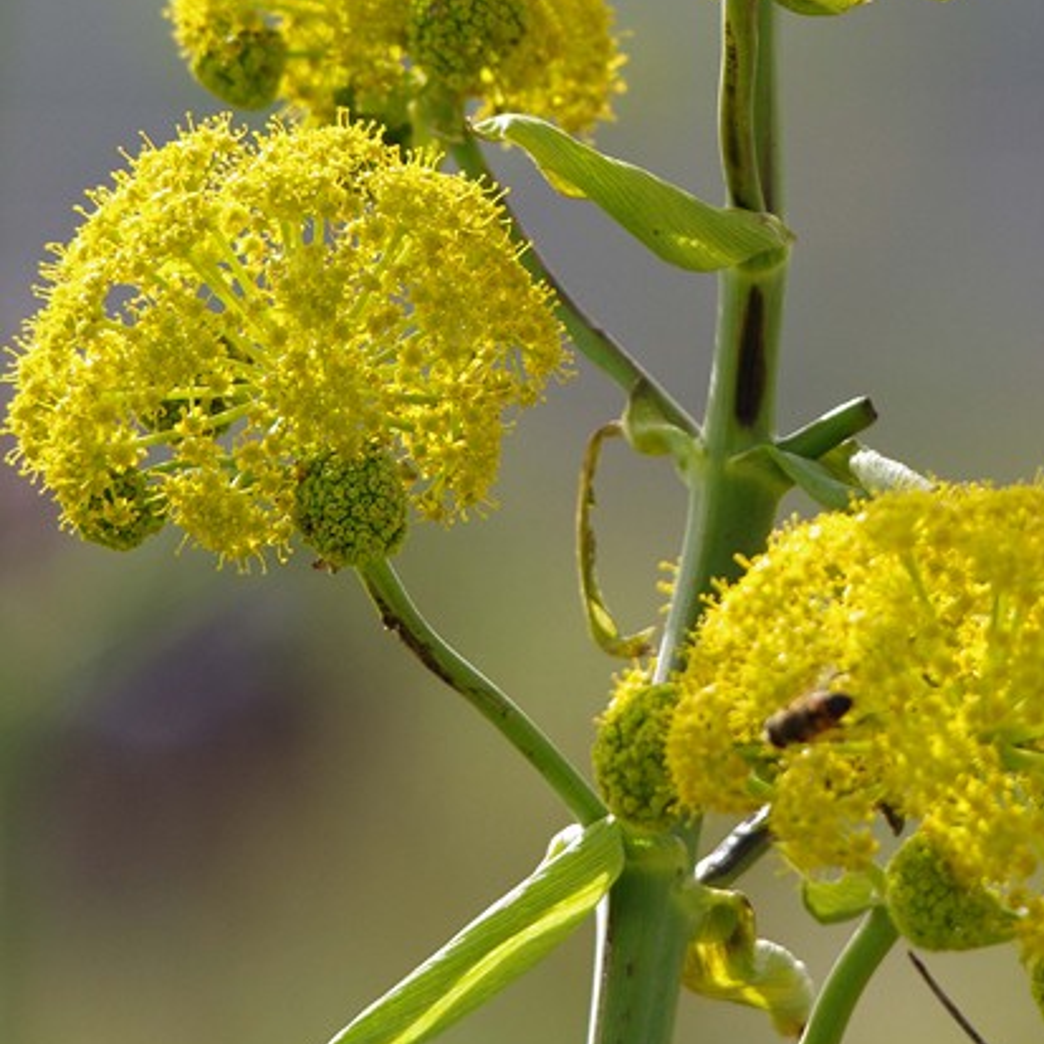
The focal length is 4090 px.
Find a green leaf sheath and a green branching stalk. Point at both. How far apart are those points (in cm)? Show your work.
Green leaf sheath: pixel (458, 974), depth ≈ 53.9 cm
Green branching stalk: pixel (567, 302), depth ≈ 59.3 cm
Gap across the image ≈ 8.6 cm
Depth gap = 59.3 - 53.9 = 5.4 cm
Total distance = √(gap across the image² + depth gap²) = √(8.6² + 5.4²) = 10.2 cm
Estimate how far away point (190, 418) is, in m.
0.55
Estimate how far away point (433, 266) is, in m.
0.56
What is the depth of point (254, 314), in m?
0.56
